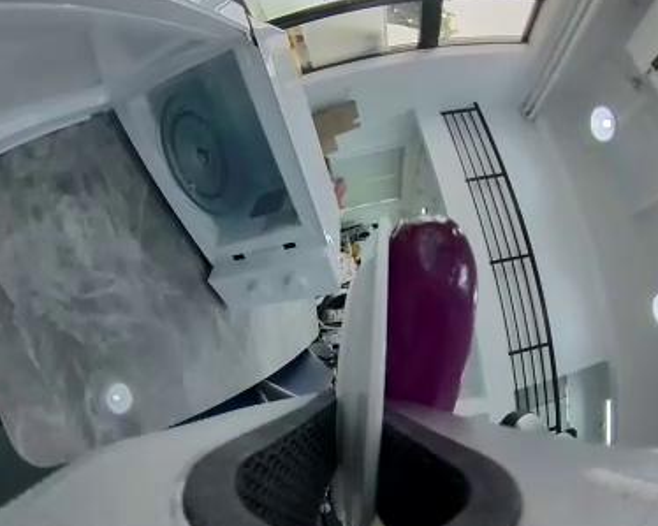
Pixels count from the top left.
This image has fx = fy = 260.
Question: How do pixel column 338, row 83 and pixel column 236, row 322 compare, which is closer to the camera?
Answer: Pixel column 236, row 322

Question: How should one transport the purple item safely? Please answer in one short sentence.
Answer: Keep the plate beneath it level and move slowly so that it does not roll off.

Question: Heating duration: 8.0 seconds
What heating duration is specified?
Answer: 8.0 seconds

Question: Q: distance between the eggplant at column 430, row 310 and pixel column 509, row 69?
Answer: 5.43 meters

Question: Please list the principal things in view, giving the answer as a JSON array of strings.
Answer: ["microwave", "eggplant", "plate", "gripper", "black railing", "window", "ceiling lights"]

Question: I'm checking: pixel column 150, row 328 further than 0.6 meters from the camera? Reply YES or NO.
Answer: NO

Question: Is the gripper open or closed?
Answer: Closed on the plate's edge

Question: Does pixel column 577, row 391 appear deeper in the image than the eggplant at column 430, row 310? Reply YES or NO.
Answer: YES

